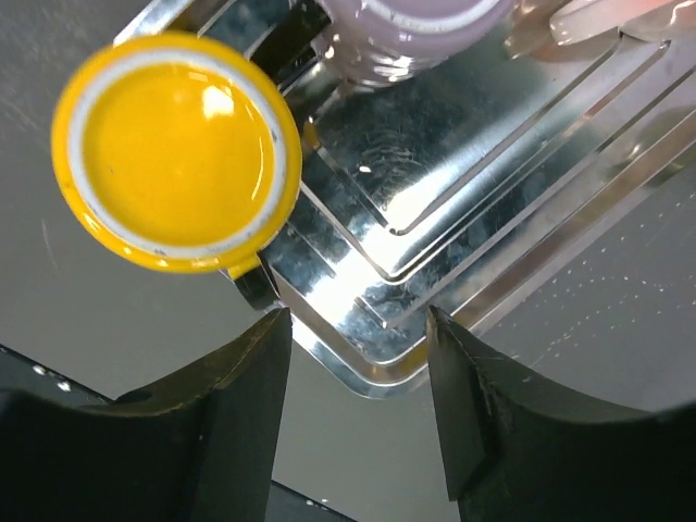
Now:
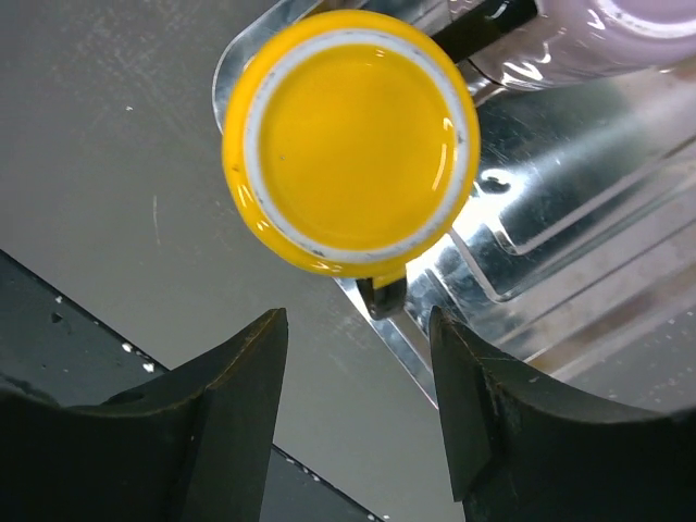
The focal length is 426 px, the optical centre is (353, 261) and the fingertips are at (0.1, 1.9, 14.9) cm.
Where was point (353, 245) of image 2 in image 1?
[192, 241]
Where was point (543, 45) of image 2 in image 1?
[353, 46]
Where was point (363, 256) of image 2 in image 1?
[203, 250]
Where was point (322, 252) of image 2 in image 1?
[164, 252]
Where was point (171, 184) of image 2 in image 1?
[56, 206]
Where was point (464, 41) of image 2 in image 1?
[280, 49]
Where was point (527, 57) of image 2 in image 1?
[350, 57]
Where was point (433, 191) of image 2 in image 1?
[258, 187]
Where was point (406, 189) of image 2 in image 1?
[232, 187]
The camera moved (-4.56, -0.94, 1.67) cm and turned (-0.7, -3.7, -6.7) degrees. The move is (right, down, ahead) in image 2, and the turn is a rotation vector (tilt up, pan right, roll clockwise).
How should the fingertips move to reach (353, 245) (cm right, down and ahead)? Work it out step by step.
In image 1: (192, 241)
Lens distortion: small
Without the rotation = (192, 241) rotated by (0.7, 3.7, 6.7) degrees = (226, 220)
Shift in x = 226 - 353 = -127 px
Pixels from centre = 226 - 353 = -127 px
Depth = (focal length * move right - pixels from centre * move ahead) / shift = (426 * (-4.56) - (-127) * 1.67) / (-127) = (-1942.56 - (-212.09)) / (-127) = -1730.47 / (-127) = 13.6 cm
Right of the camera = (x - centre x) * depth / focal length = (353 - 353) * 13.6 / 426 = 0.0 cm
Down from the camera = (y - centre y) * depth / focal length = (245 - 261) * 13.6 / 426 = -0.5 cm
Offset = (right, down, depth) - fingertips = (0.0, -0.5, 13.6) - (0.1, 1.9, 14.9) = (-0.1, -2.4, -1.3) cm
Would the fingertips close on that exact spot? no
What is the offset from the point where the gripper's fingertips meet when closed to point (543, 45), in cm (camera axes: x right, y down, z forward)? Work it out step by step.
In image 1: (353, 46)
Lens distortion: small
Without the rotation = (353, 46) rotated by (0.7, 3.7, 6.7) degrees = (406, 42)
Shift in x = 406 - 543 = -137 px
Pixels from centre = 406 - 353 = 53 px
Depth = (focal length * move right - pixels from centre * move ahead) / shift = (426 * (-4.56) - 53 * 1.67) / (-137) = (-1942.56 - 88.51) / (-137) = -2031.07 / (-137) = 14.8 cm
Right of the camera = (x - centre x) * depth / focal length = (543 - 353) * 14.8 / 426 = 6.6 cm
Down from the camera = (y - centre y) * depth / focal length = (45 - 261) * 14.8 / 426 = -7.5 cm
Offset = (right, down, depth) - fingertips = (6.6, -7.5, 14.8) - (0.1, 1.9, 14.9) = (6.5, -9.4, -0.1) cm
Would the fingertips close on that exact spot? no
